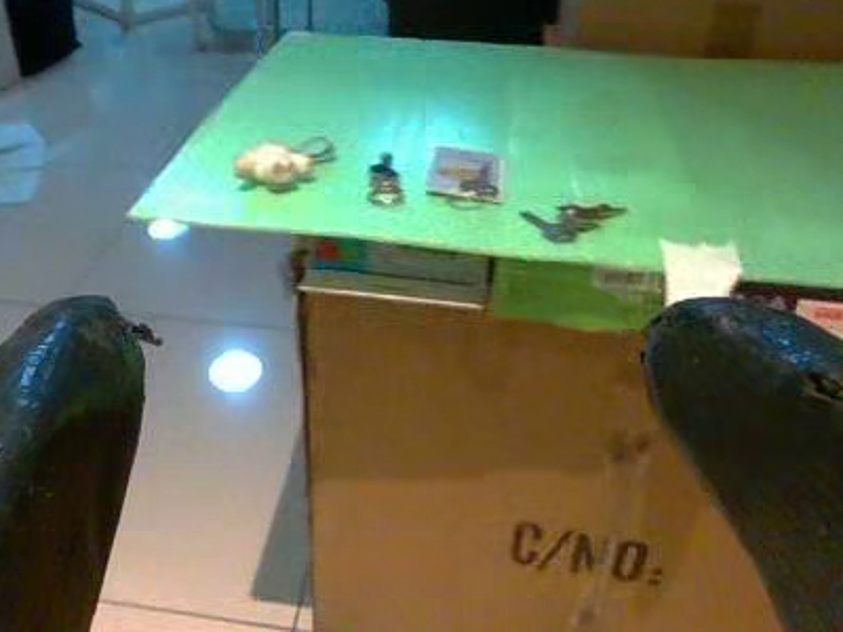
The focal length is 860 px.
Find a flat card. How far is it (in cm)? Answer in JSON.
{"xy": [466, 173], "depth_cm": 59.3}
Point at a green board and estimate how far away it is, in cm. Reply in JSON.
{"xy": [694, 148], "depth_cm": 64.5}
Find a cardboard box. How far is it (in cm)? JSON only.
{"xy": [570, 527], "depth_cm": 68.4}
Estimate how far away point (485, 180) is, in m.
0.58
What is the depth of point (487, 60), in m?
0.84
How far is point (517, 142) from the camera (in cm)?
64.5
